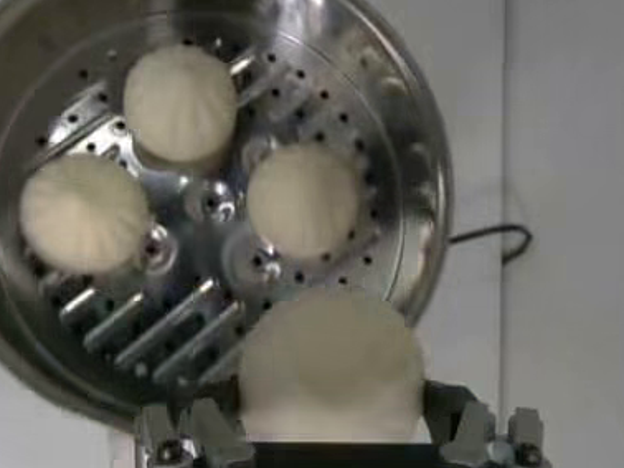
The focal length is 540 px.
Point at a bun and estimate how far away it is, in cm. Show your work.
Location: (327, 371)
Edge pixels: (240, 365), (423, 365)
Size in pixels = 423 − 240 = 183 px
True size ≈ 7.8 cm
Distance = focal length × true size ÷ size in pixels = 540 × 7.8 ÷ 183 = 23.0 cm
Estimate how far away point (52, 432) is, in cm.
46.9
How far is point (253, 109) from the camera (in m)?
0.395
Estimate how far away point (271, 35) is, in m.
0.403
